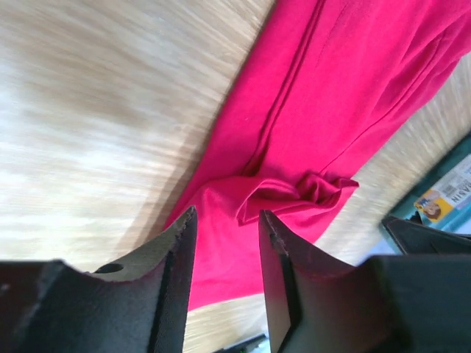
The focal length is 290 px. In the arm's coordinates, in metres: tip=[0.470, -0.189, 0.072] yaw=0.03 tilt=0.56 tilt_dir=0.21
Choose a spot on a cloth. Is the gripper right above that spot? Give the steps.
Cloth: pixel (337, 71)
Spot straight below the gripper: (184, 155)
Error right in the image ≈ 0.114 m
Error up in the image ≈ 0.032 m
Image right, in the arm's axes = (cos(yaw), sin(yaw)) = (cos(0.03), sin(0.03)) = (1.000, 0.030)
Image up, in the arm's axes = (-sin(yaw), cos(yaw)) = (-0.030, 1.000)
Move = error right × image right + error up × image up = 0.114 × (1.000, 0.030) + 0.032 × (-0.030, 1.000) = (0.113, 0.035) m
New position = tip + move = (0.470, -0.189) + (0.113, 0.035) = (0.583, -0.154) m
Distance to move = √(0.113² + 0.035²) = 0.118 m
Lined up (within 0.02 m)? 0.118 ≥ 0.02, so no
